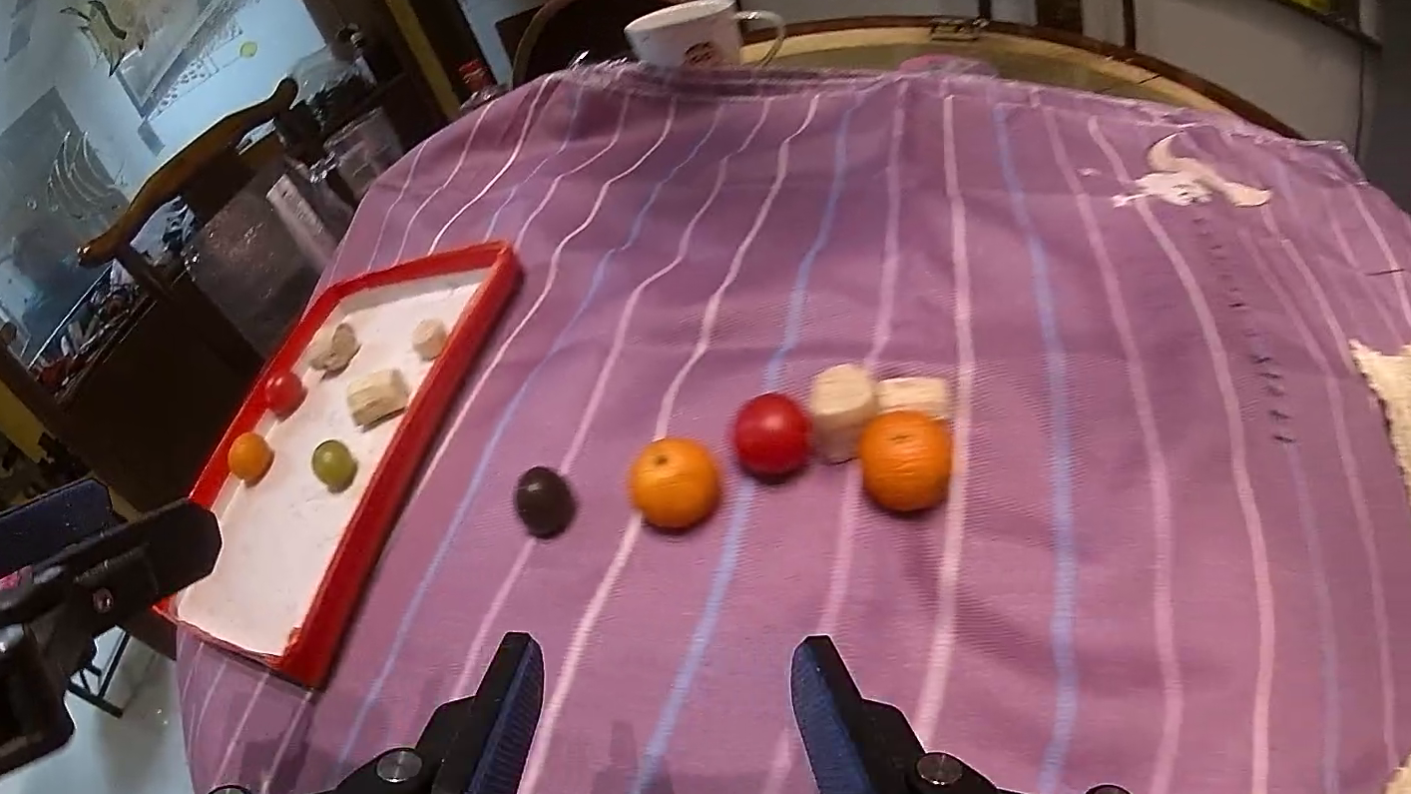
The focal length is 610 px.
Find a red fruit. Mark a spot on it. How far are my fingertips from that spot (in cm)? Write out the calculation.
Where the fingertips would meet: pixel (666, 656), depth ≈ 12.9 cm
Red fruit: pixel (769, 427), depth ≈ 22.7 cm
Forward = object depth - fingertip depth = 22.7 - 12.9 = 9.8 cm
Right of the fingertips ≈ 3.9 cm
Down from the fingertips ≈ -5.9 cm
Straight-line distance = sqrt(forward^2 + right^2 + down^2) = sqrt(9.8^2 + 3.9^2 + (-5.9)^2) = 12.1 cm
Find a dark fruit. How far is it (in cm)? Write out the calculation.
Pixel: (542, 499)
Edge pixels: (527, 470), (559, 533)
Size in the image = sqrt((559 - 527)^2 + (533 - 470)^2) = 71 px
True size ≈ 3.0 cm
Depth = focal length * true size / size in the image = 610 * 3.0 / 71 = 25.8 cm
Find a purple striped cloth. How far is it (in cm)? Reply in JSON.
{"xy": [1163, 585], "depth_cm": 16.2}
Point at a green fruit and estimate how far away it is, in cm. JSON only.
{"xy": [331, 459], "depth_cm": 31.3}
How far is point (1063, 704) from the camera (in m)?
0.154
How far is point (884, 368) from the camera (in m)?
0.248
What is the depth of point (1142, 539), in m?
0.174
